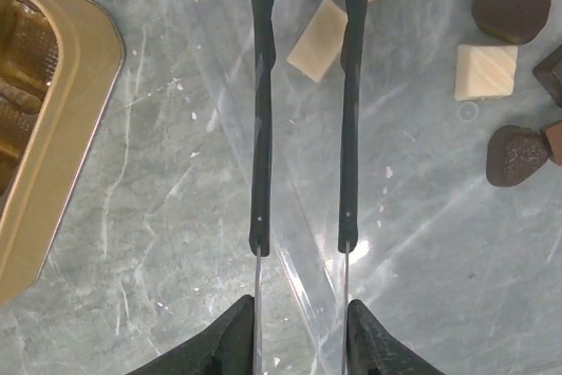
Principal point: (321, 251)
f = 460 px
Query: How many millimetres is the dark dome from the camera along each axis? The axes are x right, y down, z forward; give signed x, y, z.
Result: (100, -49, 234)
